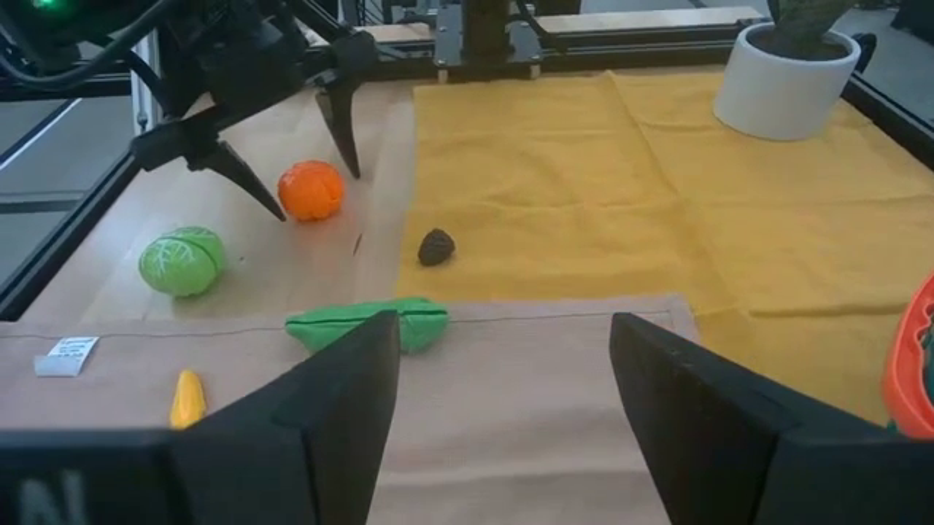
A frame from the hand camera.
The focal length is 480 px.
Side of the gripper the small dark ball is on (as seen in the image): left
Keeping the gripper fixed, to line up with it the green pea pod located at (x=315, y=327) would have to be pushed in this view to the right.
